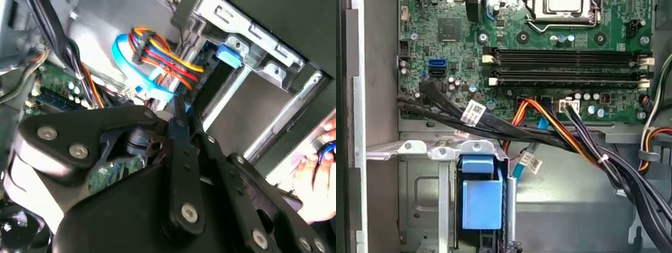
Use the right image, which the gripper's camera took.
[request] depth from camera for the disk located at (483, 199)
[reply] 16.1 cm.
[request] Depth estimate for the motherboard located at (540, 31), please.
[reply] 30.0 cm.
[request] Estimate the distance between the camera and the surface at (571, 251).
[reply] 32.7 cm.
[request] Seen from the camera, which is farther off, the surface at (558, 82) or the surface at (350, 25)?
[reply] The surface at (558, 82).
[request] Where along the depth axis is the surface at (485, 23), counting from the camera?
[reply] 29.7 cm.
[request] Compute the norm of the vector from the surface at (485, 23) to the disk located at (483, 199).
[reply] 19.4 cm.
